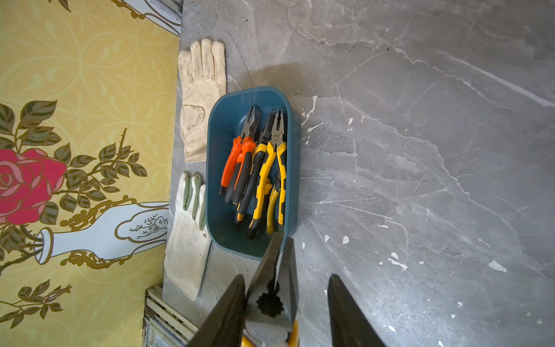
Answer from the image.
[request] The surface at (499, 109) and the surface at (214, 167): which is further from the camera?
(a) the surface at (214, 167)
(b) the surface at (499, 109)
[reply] (a)
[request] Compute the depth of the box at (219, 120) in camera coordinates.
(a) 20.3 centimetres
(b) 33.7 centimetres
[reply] (b)
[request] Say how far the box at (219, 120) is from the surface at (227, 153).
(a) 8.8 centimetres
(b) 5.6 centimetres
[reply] (b)
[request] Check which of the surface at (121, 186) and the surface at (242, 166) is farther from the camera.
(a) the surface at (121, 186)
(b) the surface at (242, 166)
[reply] (a)
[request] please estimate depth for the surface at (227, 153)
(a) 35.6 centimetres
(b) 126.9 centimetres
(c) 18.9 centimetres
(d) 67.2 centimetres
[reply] (a)
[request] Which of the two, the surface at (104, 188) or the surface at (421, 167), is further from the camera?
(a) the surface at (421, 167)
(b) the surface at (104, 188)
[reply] (b)
